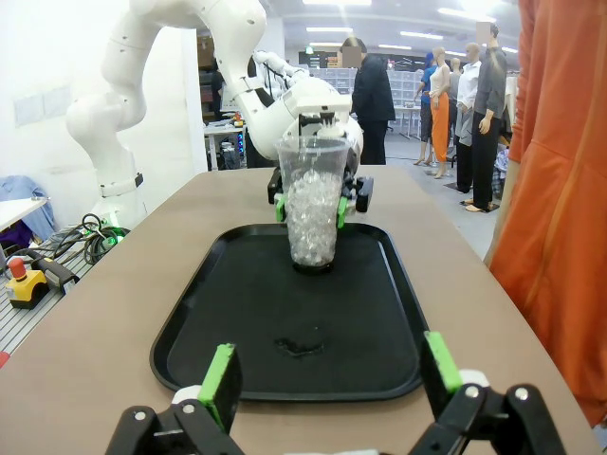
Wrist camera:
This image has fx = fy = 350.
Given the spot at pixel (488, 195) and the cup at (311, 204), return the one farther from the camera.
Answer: spot at pixel (488, 195)
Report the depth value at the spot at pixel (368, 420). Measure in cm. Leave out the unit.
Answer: 22.4
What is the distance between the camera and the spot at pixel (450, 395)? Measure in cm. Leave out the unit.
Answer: 9.4
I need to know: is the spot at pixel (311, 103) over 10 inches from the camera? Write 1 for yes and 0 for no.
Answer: 1
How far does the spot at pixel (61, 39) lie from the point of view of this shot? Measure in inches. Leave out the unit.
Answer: 60.8
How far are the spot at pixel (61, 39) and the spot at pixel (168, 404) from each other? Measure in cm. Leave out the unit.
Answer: 235.1
